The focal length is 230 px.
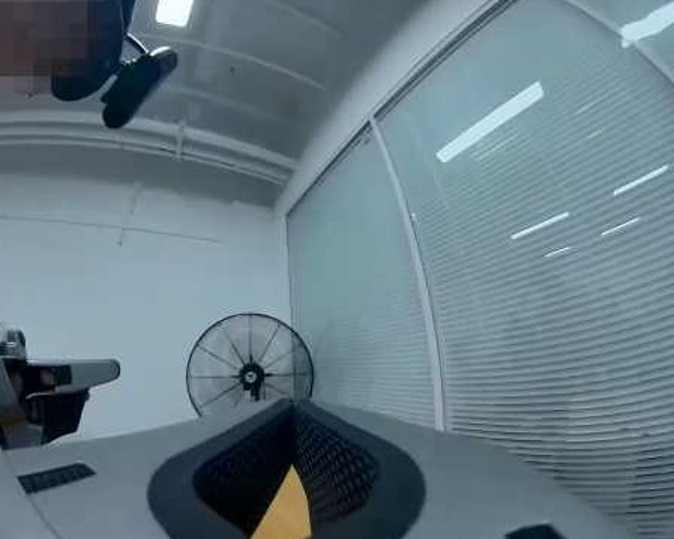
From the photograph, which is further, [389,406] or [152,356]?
[152,356]

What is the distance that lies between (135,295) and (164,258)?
333mm

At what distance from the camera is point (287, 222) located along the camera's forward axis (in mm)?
1878

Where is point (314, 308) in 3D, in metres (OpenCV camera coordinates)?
(-0.138, 0.245, 1.403)

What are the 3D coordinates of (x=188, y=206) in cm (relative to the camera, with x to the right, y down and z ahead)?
(-121.9, -54.9, 162.5)

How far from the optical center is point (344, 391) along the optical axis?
3.598ft

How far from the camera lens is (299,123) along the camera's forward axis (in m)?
1.888

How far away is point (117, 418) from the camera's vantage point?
0.841 metres

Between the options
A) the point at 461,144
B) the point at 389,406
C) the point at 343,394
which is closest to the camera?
the point at 461,144

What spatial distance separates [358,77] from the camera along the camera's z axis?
4.185 ft

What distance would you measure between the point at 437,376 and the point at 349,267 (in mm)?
672

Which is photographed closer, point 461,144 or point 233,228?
point 461,144

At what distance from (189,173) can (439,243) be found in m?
2.083

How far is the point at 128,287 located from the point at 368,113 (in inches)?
73.77

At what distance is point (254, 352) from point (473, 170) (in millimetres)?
1378

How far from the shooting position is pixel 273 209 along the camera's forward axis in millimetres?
2112

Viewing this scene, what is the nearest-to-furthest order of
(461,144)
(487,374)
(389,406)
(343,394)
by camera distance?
(487,374) → (461,144) → (389,406) → (343,394)

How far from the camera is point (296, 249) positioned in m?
1.687

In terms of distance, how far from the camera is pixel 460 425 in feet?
2.105

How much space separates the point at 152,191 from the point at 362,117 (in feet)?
5.539

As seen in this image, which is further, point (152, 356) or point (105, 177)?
point (105, 177)

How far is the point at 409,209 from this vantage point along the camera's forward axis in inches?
37.42

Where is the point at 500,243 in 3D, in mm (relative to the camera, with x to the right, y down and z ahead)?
(515, -85, 654)
